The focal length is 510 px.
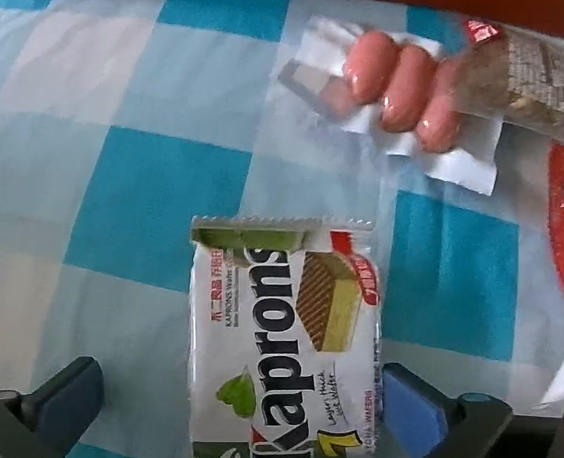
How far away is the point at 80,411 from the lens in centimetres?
11.6

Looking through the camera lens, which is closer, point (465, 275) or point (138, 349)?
point (138, 349)

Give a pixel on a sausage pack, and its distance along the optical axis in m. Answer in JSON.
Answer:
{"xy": [398, 94], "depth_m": 0.182}

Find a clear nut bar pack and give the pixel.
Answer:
[561, 94]

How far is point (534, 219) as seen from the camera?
186 mm

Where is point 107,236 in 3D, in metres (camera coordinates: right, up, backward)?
(-0.057, -0.002, -0.160)

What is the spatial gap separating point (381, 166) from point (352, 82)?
3.4 centimetres

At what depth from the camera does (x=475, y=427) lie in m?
0.087

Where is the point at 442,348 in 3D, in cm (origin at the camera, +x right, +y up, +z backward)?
(5.5, -4.0, -16.2)

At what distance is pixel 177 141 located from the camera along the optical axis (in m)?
0.176

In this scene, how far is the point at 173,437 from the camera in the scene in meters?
0.140

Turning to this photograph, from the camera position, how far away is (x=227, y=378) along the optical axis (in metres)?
0.134

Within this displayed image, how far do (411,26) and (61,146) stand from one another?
6.33 inches

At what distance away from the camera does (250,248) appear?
0.472 feet

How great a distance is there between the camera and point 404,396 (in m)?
0.124

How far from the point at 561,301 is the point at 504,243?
34mm

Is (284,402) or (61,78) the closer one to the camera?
(284,402)

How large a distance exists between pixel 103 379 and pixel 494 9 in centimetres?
23.9

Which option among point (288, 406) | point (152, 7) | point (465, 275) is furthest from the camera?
point (152, 7)
